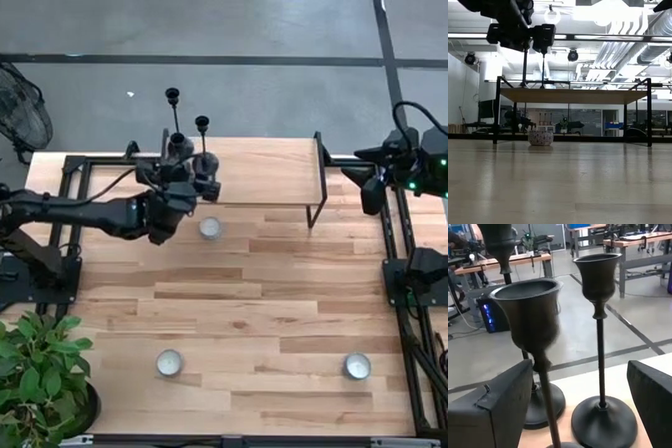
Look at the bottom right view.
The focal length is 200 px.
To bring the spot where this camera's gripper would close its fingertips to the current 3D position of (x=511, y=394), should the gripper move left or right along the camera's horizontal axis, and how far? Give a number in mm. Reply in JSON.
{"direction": "left", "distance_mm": 29}

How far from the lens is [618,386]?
25.6 cm

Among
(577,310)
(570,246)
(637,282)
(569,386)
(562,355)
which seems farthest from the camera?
(570,246)

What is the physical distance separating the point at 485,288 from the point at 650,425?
9.165ft

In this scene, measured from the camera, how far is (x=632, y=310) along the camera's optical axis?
110.43 inches

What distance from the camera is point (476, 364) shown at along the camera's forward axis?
6.973 ft

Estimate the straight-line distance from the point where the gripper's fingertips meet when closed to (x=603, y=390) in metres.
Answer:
0.09

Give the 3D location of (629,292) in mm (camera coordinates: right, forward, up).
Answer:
(1171, 3386, 740)

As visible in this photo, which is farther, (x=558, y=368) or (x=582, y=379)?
(x=558, y=368)

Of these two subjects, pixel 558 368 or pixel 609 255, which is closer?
pixel 609 255

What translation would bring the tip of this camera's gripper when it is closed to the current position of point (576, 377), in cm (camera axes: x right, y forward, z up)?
(1.2, 17.3, -3.9)

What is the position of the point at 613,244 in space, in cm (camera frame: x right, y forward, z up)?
(82.3, 306.5, 140.1)

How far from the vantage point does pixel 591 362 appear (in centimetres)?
191.8

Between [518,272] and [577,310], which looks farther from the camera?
[518,272]

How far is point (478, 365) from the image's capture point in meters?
2.11

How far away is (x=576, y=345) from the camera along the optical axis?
2206 mm

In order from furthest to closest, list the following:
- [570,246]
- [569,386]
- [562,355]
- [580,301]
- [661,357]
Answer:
[570,246] → [580,301] → [562,355] → [661,357] → [569,386]

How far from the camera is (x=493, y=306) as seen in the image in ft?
8.37

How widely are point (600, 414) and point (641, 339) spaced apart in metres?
2.12

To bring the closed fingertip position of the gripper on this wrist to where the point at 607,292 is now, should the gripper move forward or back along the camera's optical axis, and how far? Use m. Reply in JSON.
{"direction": "forward", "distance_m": 0.031}

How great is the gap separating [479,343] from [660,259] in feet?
9.55

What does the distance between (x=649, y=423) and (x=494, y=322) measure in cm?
274.0

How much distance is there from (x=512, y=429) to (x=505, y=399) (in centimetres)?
1.6

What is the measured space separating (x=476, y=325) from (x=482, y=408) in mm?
3087

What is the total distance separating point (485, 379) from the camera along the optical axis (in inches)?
74.34

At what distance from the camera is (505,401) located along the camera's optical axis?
0.227 ft

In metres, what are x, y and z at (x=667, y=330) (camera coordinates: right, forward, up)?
(1.215, 2.243, 0.066)
